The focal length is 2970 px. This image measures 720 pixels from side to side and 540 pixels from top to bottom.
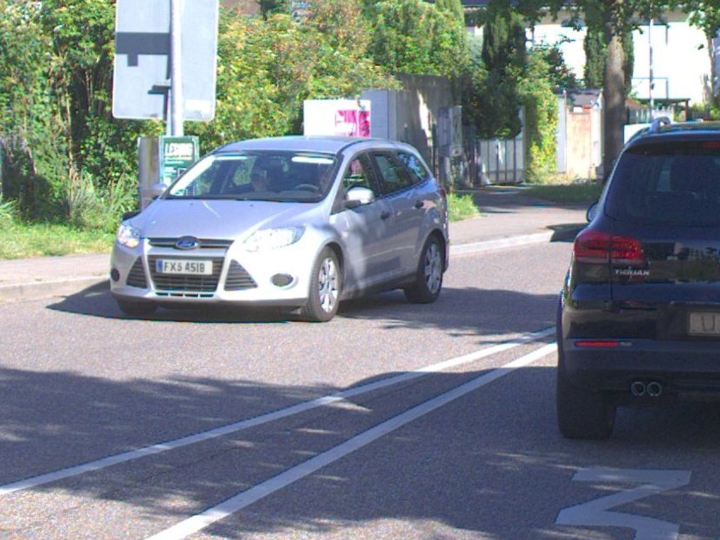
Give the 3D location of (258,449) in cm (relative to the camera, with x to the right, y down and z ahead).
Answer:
(-49, 85, 1423)

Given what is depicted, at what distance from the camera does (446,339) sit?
21449 mm

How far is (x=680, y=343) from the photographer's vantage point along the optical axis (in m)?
14.2

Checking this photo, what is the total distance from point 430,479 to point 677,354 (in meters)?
1.71

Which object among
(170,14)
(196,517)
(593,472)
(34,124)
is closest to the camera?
(196,517)

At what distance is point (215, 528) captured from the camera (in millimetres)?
11427

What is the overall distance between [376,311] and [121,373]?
6.19 meters

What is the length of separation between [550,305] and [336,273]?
8.45 feet

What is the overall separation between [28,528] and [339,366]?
7.83 meters

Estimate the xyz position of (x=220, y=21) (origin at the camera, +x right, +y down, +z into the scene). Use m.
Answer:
(-1.64, -2.90, 34.78)

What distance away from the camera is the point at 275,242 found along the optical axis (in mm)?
23573

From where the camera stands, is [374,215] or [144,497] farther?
[374,215]

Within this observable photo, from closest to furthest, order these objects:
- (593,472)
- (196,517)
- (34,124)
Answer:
(196,517) → (593,472) → (34,124)

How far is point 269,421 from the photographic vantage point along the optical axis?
1563cm

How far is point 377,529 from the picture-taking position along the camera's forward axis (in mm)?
11445

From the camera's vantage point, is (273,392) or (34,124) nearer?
(273,392)

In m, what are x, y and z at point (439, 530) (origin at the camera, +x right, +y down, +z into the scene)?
(0.31, 1.00, 11.47)

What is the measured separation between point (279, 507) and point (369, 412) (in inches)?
163

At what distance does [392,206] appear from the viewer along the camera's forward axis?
2425cm

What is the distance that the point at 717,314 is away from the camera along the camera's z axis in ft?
46.4

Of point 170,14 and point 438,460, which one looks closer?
point 438,460

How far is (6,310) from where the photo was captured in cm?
2352

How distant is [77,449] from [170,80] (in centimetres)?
2553
